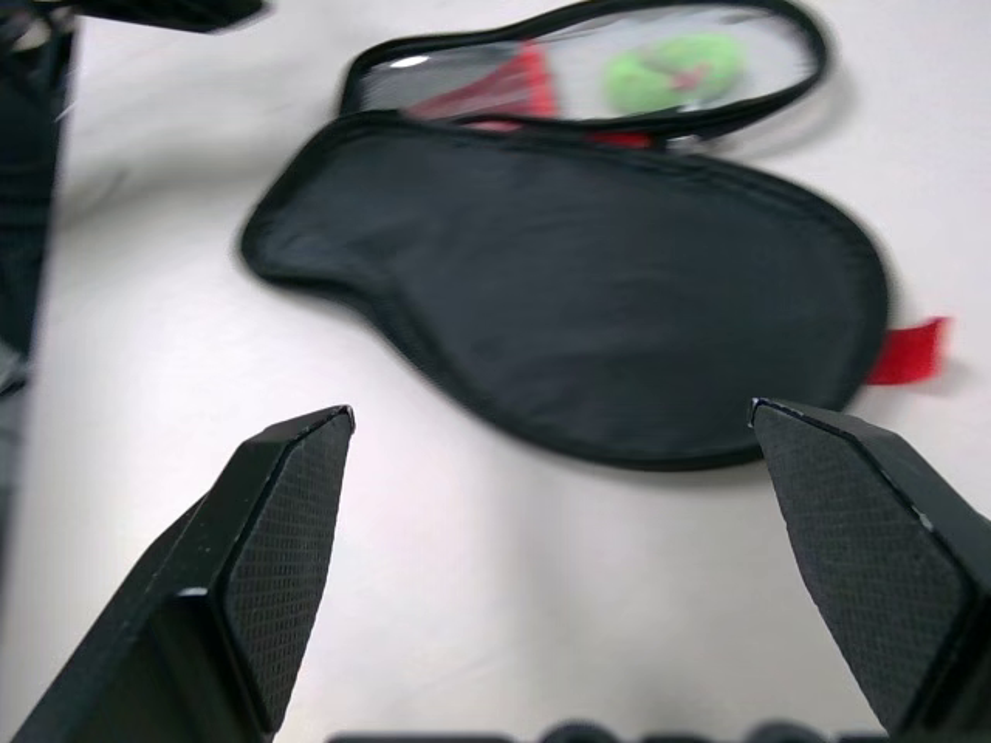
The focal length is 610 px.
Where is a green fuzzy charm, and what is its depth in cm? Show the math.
Pixel: (692, 68)
Endpoints: (606, 86), (744, 58)
Span in pixels = √((744 - 606)² + (86 - 58)²) = 141 px
Physical span ≈ 7.9 cm
Distance = focal length · physical span / span in pixels = 610 · 7.9 / 141 = 34.2 cm
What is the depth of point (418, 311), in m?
0.242
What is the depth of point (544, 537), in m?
0.187
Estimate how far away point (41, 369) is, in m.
0.255
